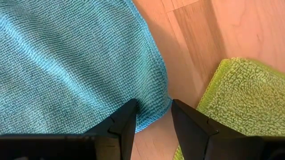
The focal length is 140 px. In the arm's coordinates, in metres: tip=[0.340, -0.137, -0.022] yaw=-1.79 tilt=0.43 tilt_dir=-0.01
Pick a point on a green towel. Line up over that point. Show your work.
Green towel: pixel (241, 98)
Going straight down, the gripper lands at: (156, 106)
Offset right in the image ~ 0.064 m
Offset up in the image ~ 0.006 m
Image right, in the arm's axes = (cos(yaw), sin(yaw)) = (cos(-1.79), sin(-1.79)) = (-0.217, -0.976)
Image up, in the arm's axes = (-sin(yaw), cos(yaw)) = (0.976, -0.217)
Move = offset right * image right + offset up * image up = 0.064 * (-0.217, -0.976) + 0.006 * (0.976, -0.217) = (-0.008, -0.064) m
New position = tip + move = (0.340, -0.137) + (-0.008, -0.064) = (0.332, -0.201) m
Distance to move = sqrt((-0.008)**2 + (-0.064)**2) = 0.064 m
Already lined up (within 0.02 m)? 0.064 >= 0.02, so no
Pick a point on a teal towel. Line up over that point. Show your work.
Teal towel: pixel (66, 62)
Going straight down, the gripper lands at: (156, 106)
Offset right in the image ~ -0.079 m
Offset up in the image ~ 0.037 m
Image right, in the arm's axes = (cos(yaw), sin(yaw)) = (cos(-1.79), sin(-1.79)) = (-0.217, -0.976)
Image up, in the arm's axes = (-sin(yaw), cos(yaw)) = (0.976, -0.217)
Move = offset right * image right + offset up * image up = -0.079 * (-0.217, -0.976) + 0.037 * (0.976, -0.217) = (0.053, 0.069) m
New position = tip + move = (0.340, -0.137) + (0.053, 0.069) = (0.393, -0.068) m
Distance to move = sqrt(0.053**2 + 0.069**2) = 0.087 m
Already lined up (within 0.02 m)? 0.087 >= 0.02, so no
